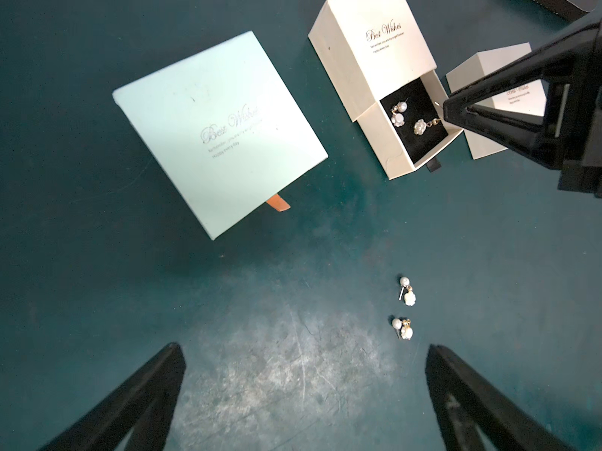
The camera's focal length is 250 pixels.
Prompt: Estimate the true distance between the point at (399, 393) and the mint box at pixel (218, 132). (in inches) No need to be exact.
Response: 9 in

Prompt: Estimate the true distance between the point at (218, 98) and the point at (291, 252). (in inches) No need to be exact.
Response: 4 in

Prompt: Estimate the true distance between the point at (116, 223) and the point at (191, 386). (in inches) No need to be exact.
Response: 4 in

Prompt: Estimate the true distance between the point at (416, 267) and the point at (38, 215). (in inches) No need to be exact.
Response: 11 in

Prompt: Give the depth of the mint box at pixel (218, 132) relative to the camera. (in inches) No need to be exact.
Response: 6 in

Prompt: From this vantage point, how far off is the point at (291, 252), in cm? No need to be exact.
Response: 19 cm

